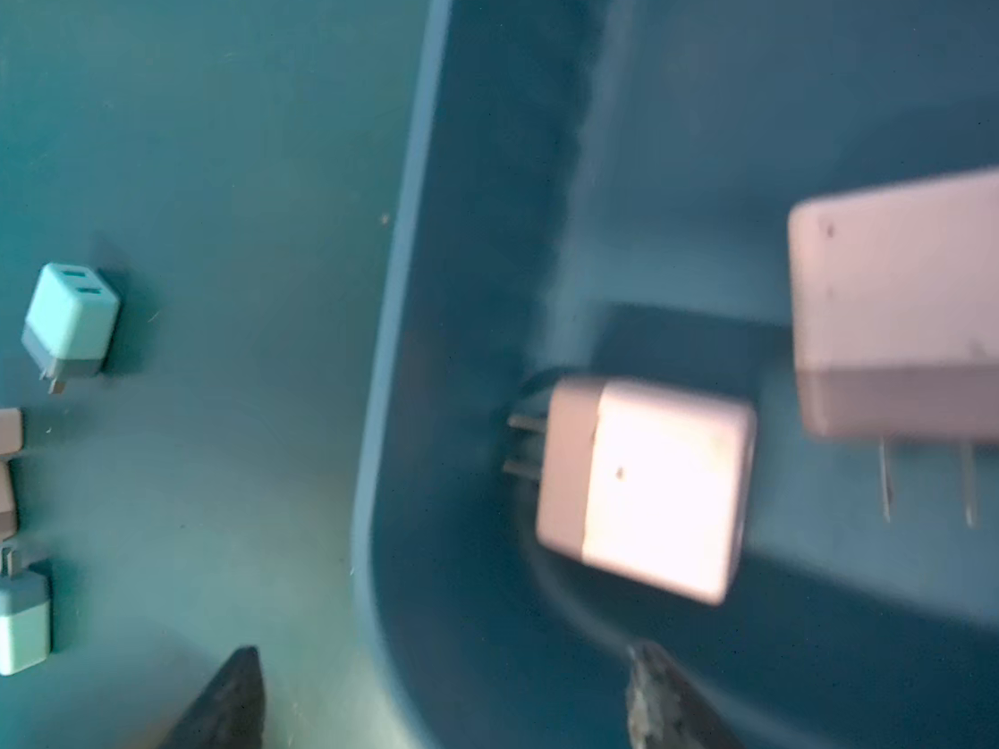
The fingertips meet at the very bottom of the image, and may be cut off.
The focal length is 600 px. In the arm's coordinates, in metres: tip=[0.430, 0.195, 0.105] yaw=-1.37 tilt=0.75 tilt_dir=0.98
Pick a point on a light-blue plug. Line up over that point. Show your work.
Light-blue plug: pixel (71, 315)
Spot straight below the gripper: (585, 579)
Error right in the image ≈ -0.264 m
Error up in the image ≈ 0.076 m
Image right, in the arm's axes = (cos(yaw), sin(yaw)) = (cos(-1.37), sin(-1.37)) = (0.199, -0.980)
Image up, in the arm's axes = (-sin(yaw), cos(yaw)) = (0.980, 0.199)
Move = error right · image right + error up · image up = -0.264 · (0.199, -0.980) + 0.076 · (0.980, 0.199) = (0.022, 0.274) m
Target = tip + move = (0.430, 0.195) + (0.022, 0.274) = (0.452, 0.469) m
Distance to move = √(0.022² + 0.274²) = 0.275 m
Lined up already (within 0.02 m)? 0.275 ≥ 0.02, so no
